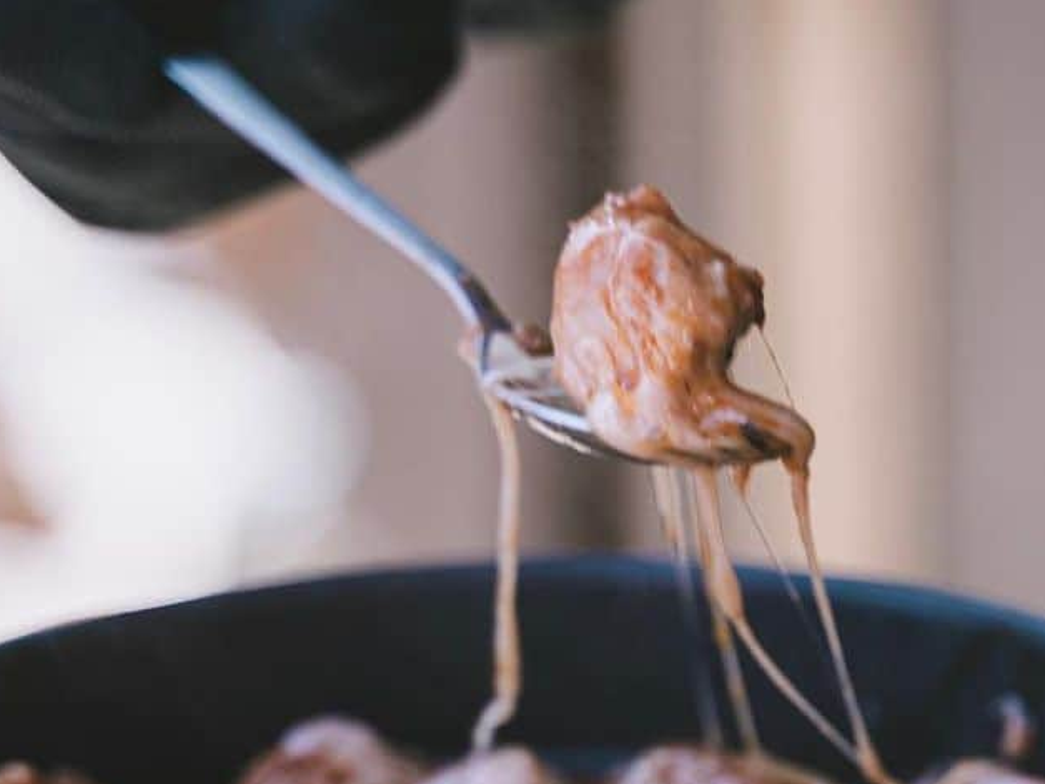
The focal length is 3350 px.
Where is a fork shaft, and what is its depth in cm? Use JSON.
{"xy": [331, 182], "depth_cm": 39.9}
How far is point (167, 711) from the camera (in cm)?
46.9
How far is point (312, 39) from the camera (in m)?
0.45
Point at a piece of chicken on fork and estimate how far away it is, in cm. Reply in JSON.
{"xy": [663, 338], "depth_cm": 37.5}
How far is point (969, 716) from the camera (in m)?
0.46
